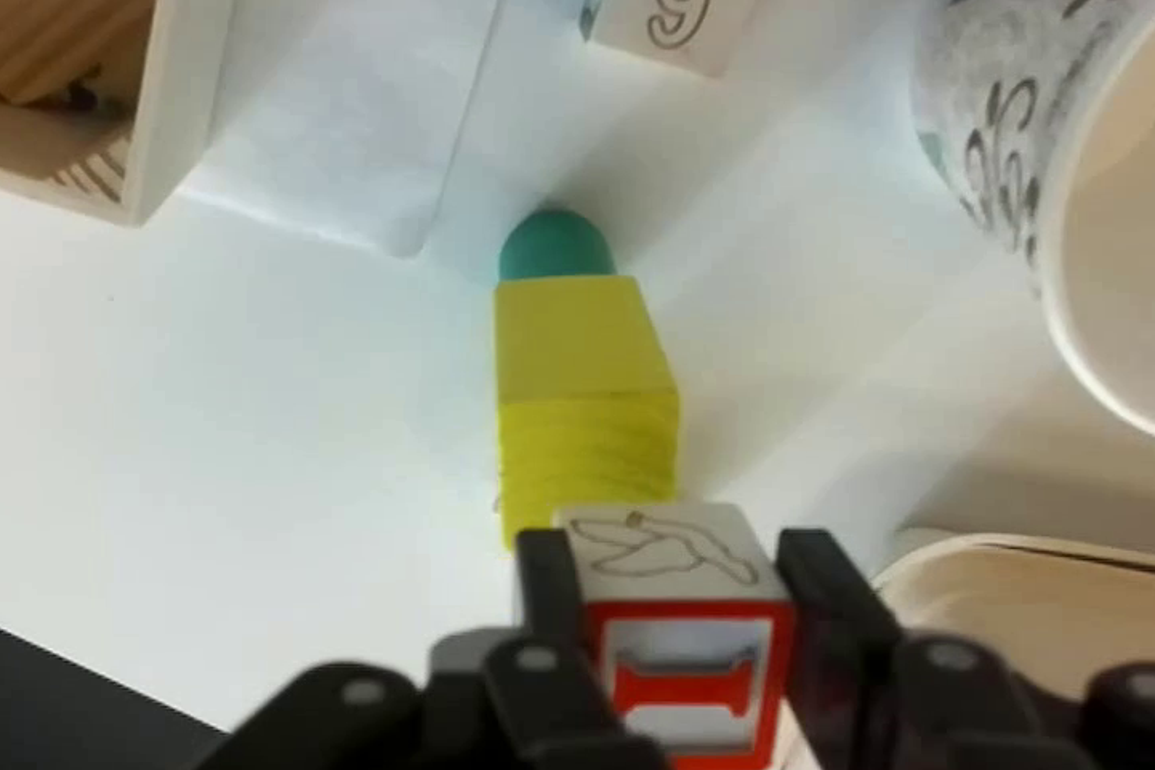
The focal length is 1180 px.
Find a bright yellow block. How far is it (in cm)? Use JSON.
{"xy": [585, 378], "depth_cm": 19.2}
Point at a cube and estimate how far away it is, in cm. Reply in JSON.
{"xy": [684, 599], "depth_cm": 15.0}
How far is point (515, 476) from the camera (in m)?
0.195
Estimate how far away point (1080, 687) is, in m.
0.275
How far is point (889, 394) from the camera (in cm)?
31.8
